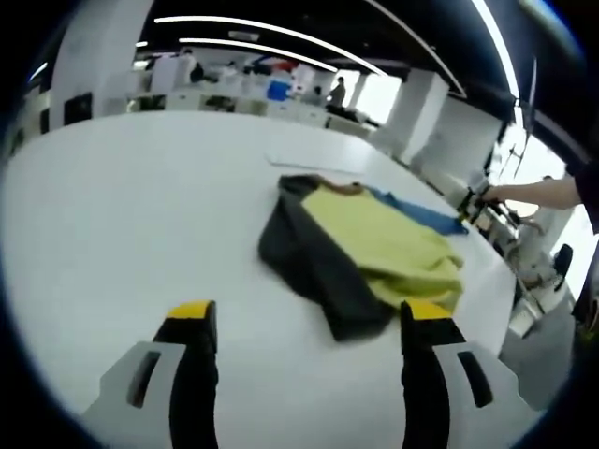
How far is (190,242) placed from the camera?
19.8 cm

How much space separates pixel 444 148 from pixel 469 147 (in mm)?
669

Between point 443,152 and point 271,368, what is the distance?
509.1 cm

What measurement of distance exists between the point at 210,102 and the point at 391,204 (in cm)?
476.5

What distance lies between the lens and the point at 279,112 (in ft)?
6.75

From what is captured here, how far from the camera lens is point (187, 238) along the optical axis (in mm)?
201

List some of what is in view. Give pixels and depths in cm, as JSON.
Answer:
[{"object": "blue template", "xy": [426, 215], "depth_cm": 47.3}, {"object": "large flat white sheet", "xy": [328, 154], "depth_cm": 62.3}, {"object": "white table", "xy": [140, 206], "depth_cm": 20.7}]

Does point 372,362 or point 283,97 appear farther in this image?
point 283,97

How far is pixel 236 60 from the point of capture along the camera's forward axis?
12.947 feet

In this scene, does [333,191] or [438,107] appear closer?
[333,191]

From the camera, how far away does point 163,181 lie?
26.6cm

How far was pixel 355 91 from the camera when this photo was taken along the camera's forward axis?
16.161ft

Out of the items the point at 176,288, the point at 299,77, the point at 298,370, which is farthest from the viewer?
the point at 299,77

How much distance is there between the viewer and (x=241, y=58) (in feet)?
12.95

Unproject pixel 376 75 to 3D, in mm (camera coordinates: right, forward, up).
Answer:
(1956, 4272, 4056)

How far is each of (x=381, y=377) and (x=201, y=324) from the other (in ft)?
0.55

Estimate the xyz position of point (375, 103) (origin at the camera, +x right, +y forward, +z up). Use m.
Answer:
(1.834, 4.450, 3.102)

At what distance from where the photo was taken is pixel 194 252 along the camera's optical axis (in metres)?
0.19
